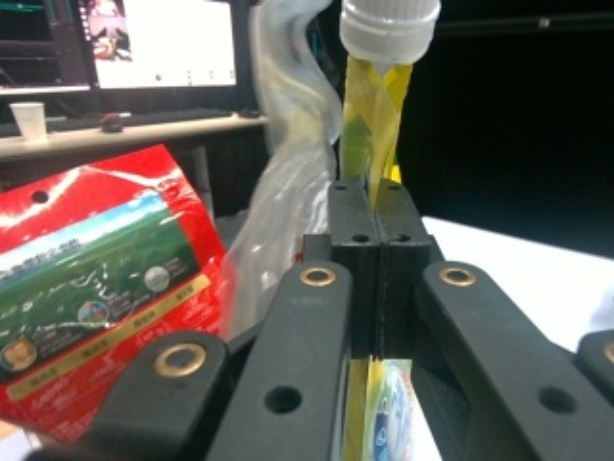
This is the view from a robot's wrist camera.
Which is the more faraway one, pixel (x=2, y=237) or pixel (x=29, y=175)?

Pixel (x=29, y=175)

Which is the more faraway one, pixel (x=45, y=287) or pixel (x=540, y=121)?

Pixel (x=540, y=121)

Which is the more faraway one, pixel (x=534, y=127) or pixel (x=50, y=235)?

Pixel (x=534, y=127)

how far between pixel (x=534, y=127) and pixel (x=45, y=287)

85.8 cm

Tell me the distance between the camera and pixel (x=582, y=48).

70.5 cm

Please compute the straight-line distance between pixel (x=2, y=237) and pixel (x=582, y=48).

87.1 cm

